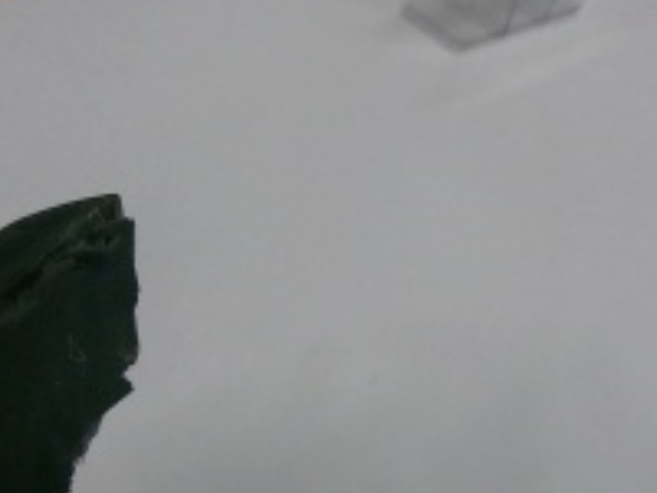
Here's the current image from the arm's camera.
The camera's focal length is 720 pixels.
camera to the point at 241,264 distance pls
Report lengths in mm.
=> 303 millimeters.
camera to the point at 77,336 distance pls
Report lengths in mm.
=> 78 millimeters.
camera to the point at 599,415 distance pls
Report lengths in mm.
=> 264 millimeters.
